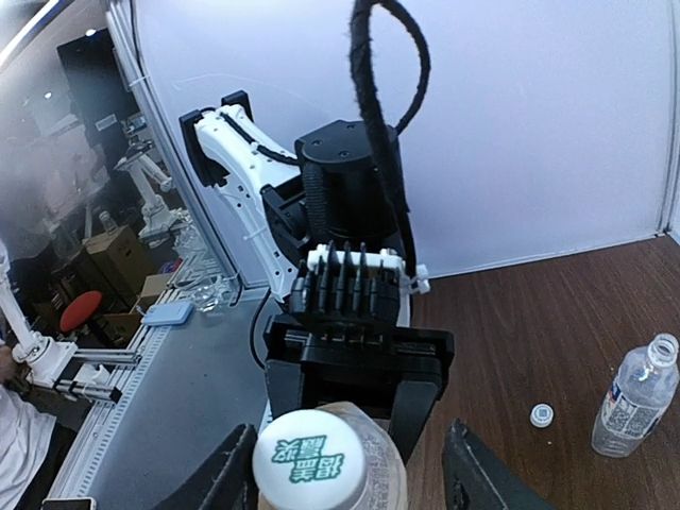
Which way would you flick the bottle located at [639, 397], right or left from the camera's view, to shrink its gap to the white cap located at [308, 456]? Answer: Left.
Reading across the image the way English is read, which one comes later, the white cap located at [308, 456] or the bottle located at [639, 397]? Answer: The bottle.
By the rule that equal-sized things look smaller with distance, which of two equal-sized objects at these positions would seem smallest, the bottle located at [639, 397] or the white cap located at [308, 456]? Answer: The bottle.
